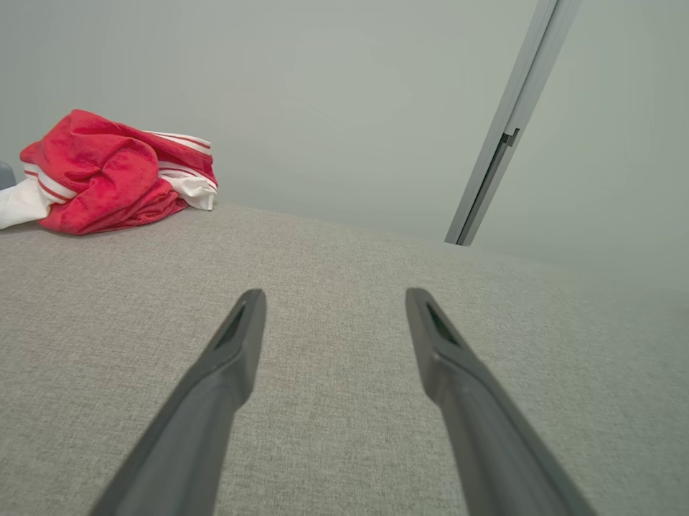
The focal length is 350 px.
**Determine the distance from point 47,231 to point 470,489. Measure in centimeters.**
40.5

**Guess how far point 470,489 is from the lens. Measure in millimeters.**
64

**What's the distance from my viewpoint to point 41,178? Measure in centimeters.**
32.1

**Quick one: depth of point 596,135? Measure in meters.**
0.683

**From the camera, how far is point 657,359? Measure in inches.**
12.8

